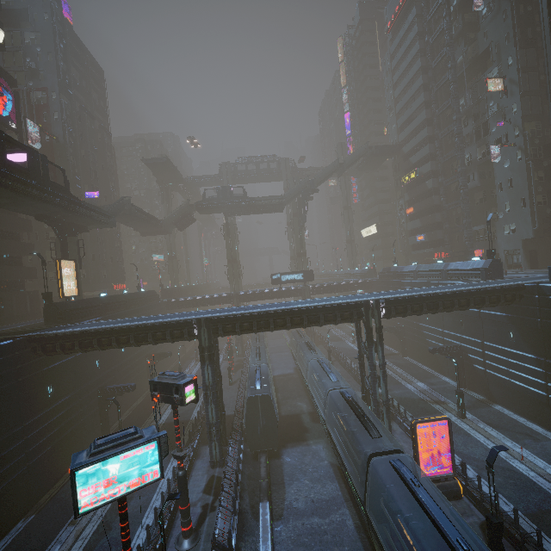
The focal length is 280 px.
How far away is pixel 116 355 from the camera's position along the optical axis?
32.6m

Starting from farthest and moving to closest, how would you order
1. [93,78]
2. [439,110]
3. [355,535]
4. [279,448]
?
[93,78], [439,110], [279,448], [355,535]

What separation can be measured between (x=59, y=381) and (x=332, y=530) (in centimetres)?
2359

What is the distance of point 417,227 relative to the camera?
53.8 metres

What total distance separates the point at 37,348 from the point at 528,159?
54.8 metres

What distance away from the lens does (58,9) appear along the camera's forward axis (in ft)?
143

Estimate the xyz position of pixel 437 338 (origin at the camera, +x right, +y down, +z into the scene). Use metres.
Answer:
(20.58, 8.02, 34.94)

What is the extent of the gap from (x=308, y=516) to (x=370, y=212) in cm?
7324

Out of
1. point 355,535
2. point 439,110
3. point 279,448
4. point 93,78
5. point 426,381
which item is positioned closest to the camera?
point 355,535

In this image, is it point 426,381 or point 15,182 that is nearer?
point 15,182

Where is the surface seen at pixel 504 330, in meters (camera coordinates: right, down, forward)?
(21.13, 5.05, 25.47)

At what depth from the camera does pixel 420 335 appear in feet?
127

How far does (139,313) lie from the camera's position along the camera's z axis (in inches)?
1565

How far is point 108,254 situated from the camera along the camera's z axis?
176ft

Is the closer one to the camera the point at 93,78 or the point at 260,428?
the point at 260,428

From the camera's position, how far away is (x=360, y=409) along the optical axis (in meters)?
18.3

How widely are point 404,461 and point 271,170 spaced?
71.1m

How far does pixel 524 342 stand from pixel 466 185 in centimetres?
2802

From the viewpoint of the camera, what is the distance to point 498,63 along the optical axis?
120 ft

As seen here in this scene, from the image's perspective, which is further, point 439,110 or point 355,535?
point 439,110

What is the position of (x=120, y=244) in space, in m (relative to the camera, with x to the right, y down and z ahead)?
(-31.62, -6.22, 56.06)

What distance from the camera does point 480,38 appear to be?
1532 inches

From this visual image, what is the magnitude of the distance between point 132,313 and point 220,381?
65.1ft
